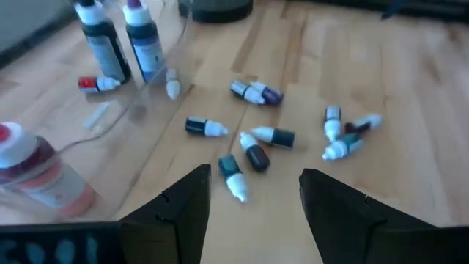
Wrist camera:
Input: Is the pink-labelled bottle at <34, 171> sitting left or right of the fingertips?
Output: left
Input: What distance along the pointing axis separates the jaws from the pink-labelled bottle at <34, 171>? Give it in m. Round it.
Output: 0.05
